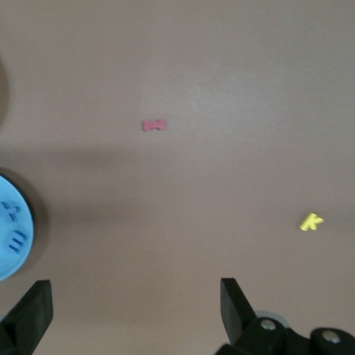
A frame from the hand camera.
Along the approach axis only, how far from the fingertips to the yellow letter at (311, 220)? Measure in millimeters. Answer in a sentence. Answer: The yellow letter at (311, 220) lies ahead of the gripper tips, along the gripper axis, by 305 millimeters.
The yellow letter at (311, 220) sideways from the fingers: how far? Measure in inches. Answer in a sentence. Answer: Measured sideways from the fingers, the position of the yellow letter at (311, 220) is 10.8 inches right.
